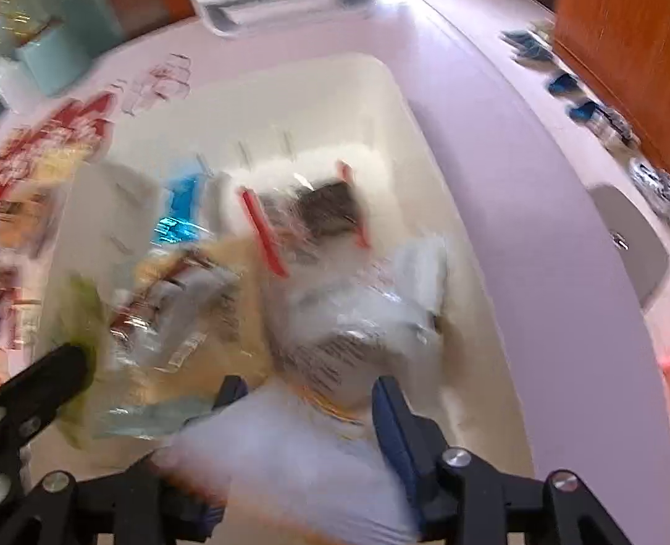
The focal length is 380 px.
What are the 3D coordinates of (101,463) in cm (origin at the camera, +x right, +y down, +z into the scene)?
(-14.9, 12.3, 18.6)

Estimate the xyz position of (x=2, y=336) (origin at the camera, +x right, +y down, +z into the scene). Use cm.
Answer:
(-33.3, 6.1, 26.6)

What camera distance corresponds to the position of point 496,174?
287 millimetres

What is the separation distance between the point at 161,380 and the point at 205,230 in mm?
120

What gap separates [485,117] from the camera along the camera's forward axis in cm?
31.9

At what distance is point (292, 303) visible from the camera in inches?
8.44

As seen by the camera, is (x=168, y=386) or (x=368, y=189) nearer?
(x=168, y=386)

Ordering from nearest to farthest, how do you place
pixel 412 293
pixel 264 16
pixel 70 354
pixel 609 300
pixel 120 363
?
pixel 70 354 < pixel 412 293 < pixel 120 363 < pixel 609 300 < pixel 264 16

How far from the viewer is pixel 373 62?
23.7cm

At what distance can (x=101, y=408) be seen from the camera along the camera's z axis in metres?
0.194

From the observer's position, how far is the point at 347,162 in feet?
0.982

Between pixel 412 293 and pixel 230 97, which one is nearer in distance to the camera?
pixel 412 293

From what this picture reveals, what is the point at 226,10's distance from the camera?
1.323 ft

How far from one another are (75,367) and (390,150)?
246 mm

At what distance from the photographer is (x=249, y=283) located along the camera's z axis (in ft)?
0.765

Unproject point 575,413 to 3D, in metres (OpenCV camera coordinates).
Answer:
(0.159, 0.089, 0.198)

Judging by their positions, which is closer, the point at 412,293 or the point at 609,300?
the point at 412,293

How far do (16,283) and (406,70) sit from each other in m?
0.479

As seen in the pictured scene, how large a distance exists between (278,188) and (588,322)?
0.258 meters

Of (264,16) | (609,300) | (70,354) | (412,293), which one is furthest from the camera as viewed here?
(264,16)

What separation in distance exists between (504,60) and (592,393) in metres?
1.870

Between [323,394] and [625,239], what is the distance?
0.719m

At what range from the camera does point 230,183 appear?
30.3 centimetres
